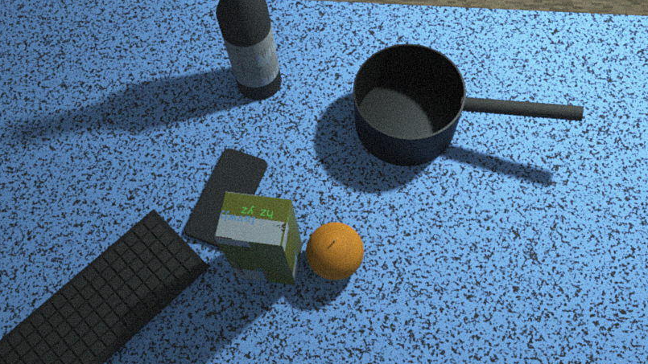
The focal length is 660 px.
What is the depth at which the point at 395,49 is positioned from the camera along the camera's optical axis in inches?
40.74

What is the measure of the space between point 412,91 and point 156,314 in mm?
539

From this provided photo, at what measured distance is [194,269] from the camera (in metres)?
0.978

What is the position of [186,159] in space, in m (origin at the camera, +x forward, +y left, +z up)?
(1.071, 0.223, 0.036)

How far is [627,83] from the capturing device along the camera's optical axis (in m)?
1.090

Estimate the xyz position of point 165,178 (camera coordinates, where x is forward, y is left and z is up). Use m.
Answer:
(1.058, 0.253, 0.005)

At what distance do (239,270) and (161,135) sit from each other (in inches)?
11.46

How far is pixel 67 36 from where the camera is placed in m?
1.186

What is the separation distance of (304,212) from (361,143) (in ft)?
0.490

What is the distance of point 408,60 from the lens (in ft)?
3.490

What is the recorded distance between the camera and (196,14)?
3.912ft

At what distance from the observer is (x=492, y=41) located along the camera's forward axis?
44.81 inches

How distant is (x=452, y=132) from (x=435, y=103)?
94 millimetres

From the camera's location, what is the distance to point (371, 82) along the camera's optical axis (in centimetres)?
108.2

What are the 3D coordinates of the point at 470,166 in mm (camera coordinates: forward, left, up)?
(1041, -231, 24)

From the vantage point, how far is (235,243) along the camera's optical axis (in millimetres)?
830

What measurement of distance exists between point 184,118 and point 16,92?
303mm

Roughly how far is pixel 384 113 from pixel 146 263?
1.456 ft
